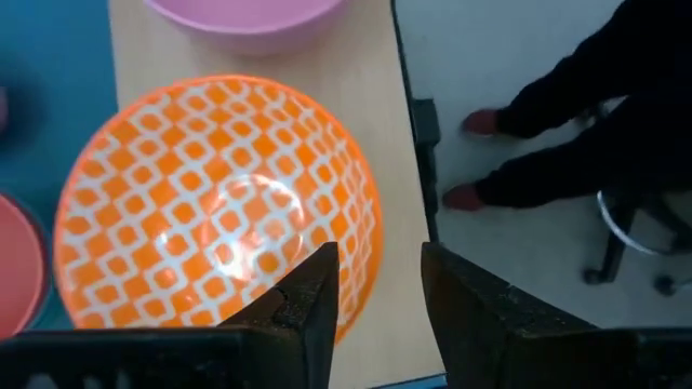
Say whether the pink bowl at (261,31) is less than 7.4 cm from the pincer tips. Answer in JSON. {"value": false}
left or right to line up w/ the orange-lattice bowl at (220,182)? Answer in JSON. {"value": "left"}
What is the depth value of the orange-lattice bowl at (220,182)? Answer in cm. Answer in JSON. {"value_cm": 18.1}
